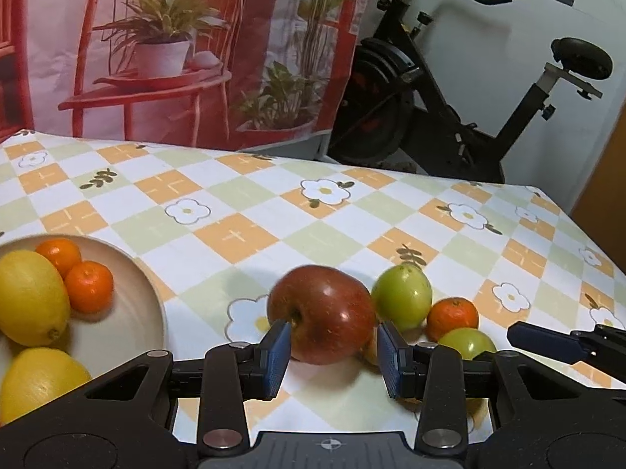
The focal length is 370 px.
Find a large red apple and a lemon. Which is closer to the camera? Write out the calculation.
Large red apple: pixel (327, 305), depth ~ 20.5 cm
Lemon: pixel (25, 290), depth ~ 15.4 cm
Compare the depths: 15.4 < 20.5
Answer: lemon
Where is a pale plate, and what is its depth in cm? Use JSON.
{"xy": [130, 330], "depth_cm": 20.9}
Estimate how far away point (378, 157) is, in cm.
140.4
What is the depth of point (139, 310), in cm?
21.8
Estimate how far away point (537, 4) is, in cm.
101.3
